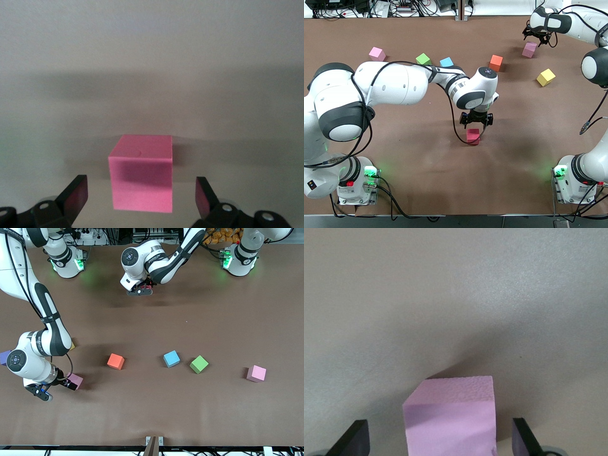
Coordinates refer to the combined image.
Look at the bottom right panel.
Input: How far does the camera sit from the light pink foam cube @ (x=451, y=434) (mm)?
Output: That's 151 millimeters.
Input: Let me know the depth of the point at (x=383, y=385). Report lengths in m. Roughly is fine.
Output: Roughly 0.22 meters.
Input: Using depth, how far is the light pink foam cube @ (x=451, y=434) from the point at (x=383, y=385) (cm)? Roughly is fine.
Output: I get 10 centimeters.
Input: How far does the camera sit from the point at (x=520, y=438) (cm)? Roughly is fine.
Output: Its depth is about 13 centimeters.
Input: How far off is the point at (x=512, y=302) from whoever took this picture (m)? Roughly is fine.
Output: I'd say 0.20 meters.
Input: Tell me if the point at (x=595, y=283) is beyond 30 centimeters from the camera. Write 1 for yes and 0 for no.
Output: 0
